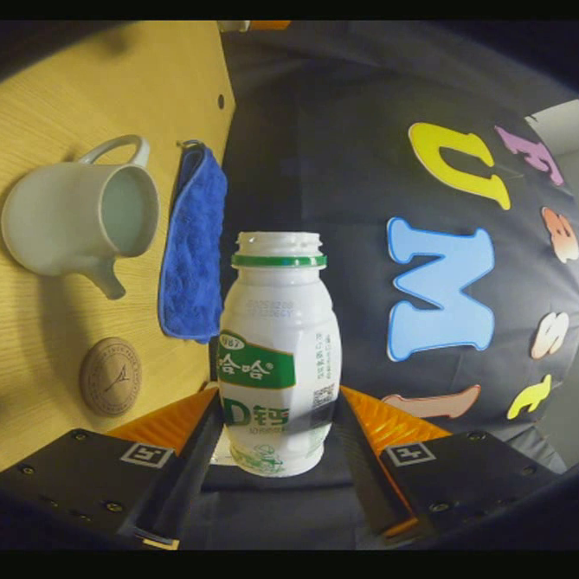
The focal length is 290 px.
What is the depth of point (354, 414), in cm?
10.9
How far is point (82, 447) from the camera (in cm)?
7.1
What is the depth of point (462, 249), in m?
0.481
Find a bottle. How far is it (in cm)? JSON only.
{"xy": [277, 355], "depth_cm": 10.6}
